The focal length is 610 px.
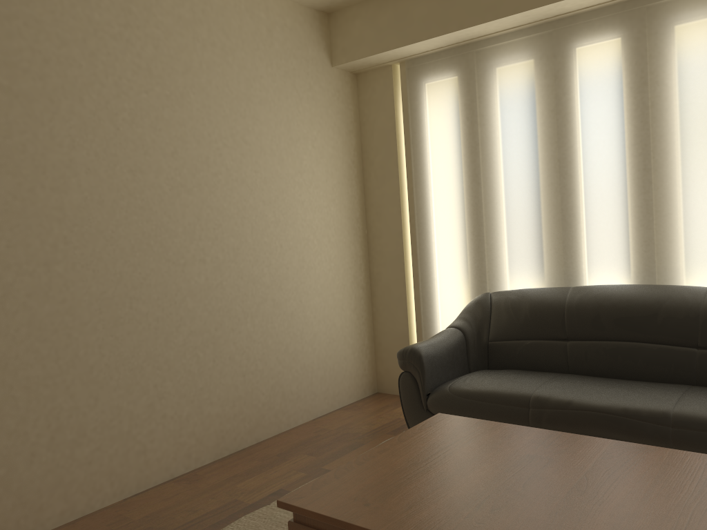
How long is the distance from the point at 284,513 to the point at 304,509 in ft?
3.73

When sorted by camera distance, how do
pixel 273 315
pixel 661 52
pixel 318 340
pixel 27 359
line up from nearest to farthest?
pixel 27 359
pixel 661 52
pixel 273 315
pixel 318 340

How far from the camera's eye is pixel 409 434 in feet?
8.41

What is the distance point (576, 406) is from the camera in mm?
2970

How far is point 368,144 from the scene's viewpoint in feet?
16.1

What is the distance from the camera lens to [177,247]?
3563mm

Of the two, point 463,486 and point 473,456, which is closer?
point 463,486

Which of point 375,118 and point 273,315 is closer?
point 273,315

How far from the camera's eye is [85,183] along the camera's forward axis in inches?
124

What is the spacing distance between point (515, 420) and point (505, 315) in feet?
2.83

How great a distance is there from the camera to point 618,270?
378 cm

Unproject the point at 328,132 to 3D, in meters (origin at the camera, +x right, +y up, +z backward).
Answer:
(-0.19, 1.00, -4.64)

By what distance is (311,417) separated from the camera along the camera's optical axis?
4432mm

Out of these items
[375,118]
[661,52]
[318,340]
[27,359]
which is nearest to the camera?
[27,359]

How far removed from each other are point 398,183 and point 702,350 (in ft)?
7.90

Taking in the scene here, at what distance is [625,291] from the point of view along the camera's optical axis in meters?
3.48

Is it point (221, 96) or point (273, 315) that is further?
point (273, 315)

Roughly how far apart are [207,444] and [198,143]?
1820 mm

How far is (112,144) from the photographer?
3255mm

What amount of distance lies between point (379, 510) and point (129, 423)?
1.92m

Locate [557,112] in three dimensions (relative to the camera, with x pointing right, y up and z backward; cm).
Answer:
(131, 98, -392)

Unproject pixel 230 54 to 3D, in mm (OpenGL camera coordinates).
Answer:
(-785, 1338, -3898)

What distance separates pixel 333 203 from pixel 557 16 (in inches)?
77.8
